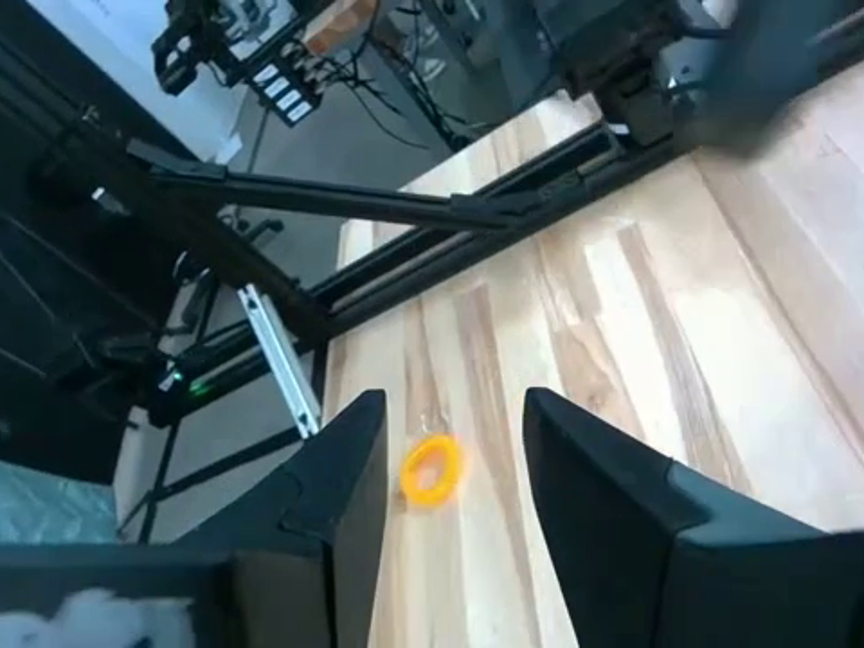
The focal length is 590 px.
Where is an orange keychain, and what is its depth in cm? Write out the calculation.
Position in the image: (440, 449)
Edge pixels: (431, 436), (431, 506)
Size in pixels = 506 - 436 = 70 px
Physical size ≈ 5.2 cm
Depth = focal length * physical size / size in pixels = 590 * 5.2 / 70 = 43.8 cm
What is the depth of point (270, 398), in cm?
217.9
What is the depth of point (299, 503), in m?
0.065
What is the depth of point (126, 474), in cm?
247.5
